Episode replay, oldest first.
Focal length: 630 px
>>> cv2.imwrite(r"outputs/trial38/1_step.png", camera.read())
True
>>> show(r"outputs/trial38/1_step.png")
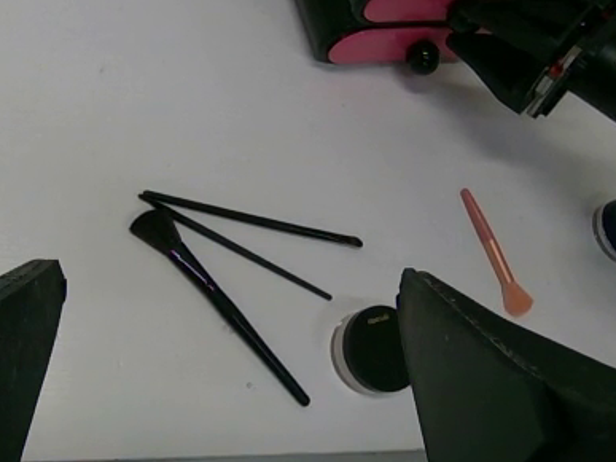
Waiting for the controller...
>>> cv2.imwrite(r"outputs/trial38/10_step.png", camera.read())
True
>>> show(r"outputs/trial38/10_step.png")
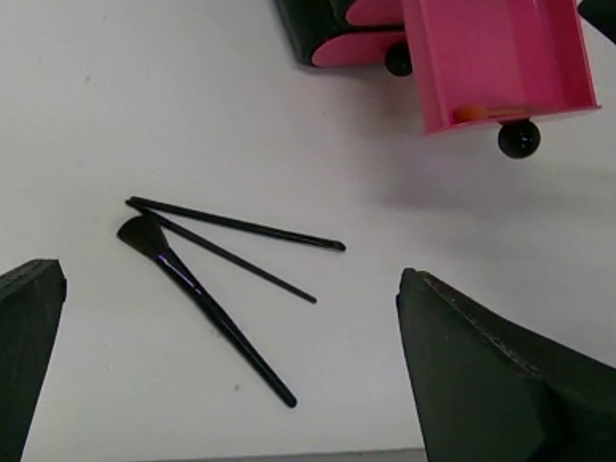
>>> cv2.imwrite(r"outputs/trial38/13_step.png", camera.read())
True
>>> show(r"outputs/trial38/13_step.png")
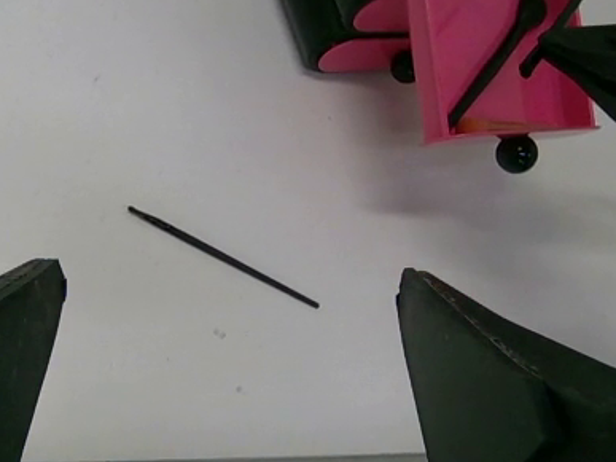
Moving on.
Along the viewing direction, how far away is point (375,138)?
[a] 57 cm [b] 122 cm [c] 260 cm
a
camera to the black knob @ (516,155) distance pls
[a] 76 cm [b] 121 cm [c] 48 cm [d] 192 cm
c
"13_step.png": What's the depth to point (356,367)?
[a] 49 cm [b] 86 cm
a
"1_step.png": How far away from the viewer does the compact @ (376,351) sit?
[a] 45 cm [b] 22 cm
a
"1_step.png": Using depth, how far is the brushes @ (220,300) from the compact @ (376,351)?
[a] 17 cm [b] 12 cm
b
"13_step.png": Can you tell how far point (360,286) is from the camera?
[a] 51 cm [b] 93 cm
a
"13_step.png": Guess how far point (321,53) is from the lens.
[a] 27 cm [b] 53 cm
b
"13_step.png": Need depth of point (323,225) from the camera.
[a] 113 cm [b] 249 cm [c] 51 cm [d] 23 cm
c
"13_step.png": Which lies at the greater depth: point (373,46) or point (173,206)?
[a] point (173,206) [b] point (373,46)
b
